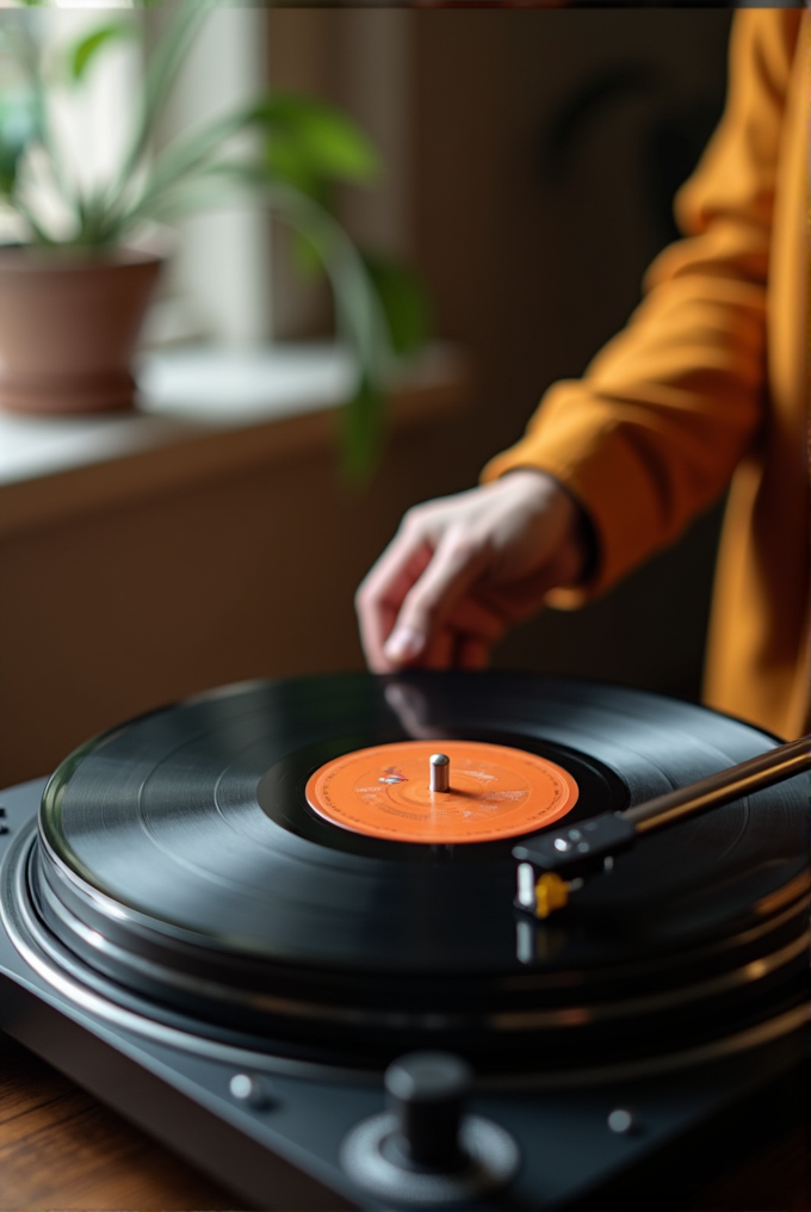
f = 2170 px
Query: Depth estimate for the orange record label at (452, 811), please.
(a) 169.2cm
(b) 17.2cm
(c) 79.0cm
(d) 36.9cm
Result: (c) 79.0cm
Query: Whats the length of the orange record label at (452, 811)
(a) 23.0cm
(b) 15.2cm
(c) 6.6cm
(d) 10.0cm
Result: (d) 10.0cm
